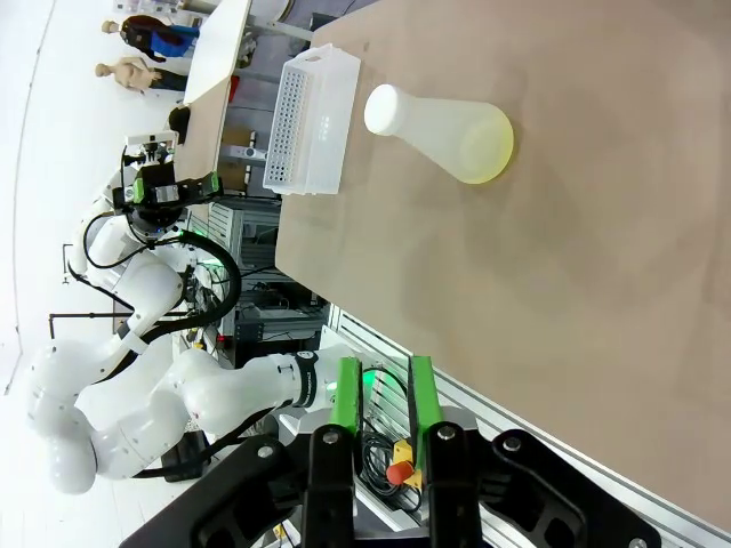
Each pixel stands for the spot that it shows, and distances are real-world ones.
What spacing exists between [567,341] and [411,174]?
33.2cm

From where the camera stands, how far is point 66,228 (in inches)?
148.28

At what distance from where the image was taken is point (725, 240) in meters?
0.264

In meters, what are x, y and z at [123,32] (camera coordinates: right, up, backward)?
(-2.314, 2.370, -2.944)

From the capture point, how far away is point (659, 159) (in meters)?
0.314

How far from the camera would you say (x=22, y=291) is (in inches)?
140.11

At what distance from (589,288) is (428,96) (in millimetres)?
364

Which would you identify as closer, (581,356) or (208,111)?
(581,356)

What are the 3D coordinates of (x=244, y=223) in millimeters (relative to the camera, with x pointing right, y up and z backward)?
(-552, 264, -1806)

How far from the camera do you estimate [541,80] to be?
0.416 meters

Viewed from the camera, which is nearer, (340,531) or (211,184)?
(340,531)

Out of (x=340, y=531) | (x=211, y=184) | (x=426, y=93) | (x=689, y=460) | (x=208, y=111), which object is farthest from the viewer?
(x=208, y=111)

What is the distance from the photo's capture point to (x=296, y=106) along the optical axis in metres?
0.859

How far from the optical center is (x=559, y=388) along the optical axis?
1.323 feet

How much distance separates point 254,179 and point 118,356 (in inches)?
119.75

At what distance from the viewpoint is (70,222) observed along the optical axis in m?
3.781

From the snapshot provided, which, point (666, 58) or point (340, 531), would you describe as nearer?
point (340, 531)

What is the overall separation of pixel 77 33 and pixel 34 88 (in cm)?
76.3

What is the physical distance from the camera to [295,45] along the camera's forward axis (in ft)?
6.651

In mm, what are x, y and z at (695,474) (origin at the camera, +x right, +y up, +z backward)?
(305, -179, -267)

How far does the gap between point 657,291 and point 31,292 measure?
529.0 centimetres

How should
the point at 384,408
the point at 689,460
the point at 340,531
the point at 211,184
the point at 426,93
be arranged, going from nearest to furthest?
the point at 340,531, the point at 689,460, the point at 211,184, the point at 426,93, the point at 384,408

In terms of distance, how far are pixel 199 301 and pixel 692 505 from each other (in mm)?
2173
